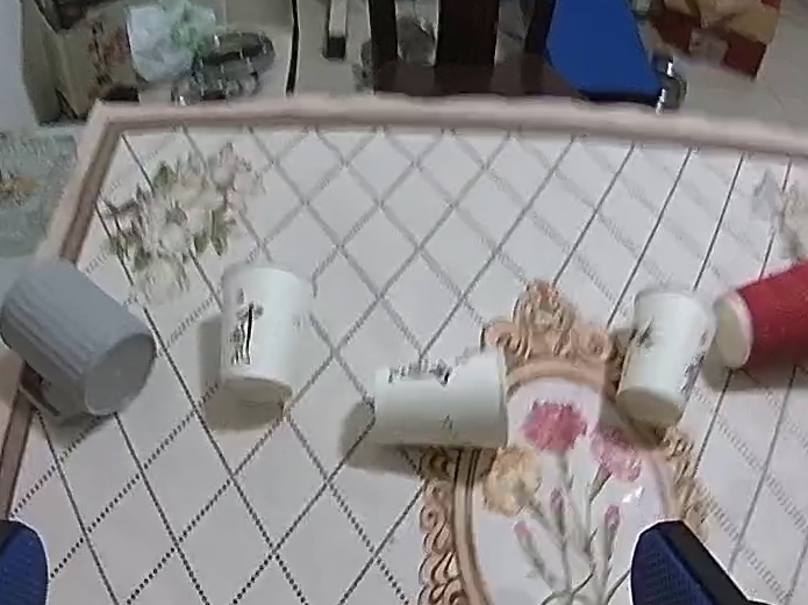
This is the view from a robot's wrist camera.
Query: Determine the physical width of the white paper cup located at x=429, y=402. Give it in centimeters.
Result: 6 cm
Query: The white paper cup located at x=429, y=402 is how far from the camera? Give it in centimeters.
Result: 47 cm
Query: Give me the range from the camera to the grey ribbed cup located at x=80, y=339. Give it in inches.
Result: 19 in
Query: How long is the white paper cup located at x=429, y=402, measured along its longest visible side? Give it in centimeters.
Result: 9 cm
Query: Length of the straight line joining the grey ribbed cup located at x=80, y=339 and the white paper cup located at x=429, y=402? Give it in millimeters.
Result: 248 mm
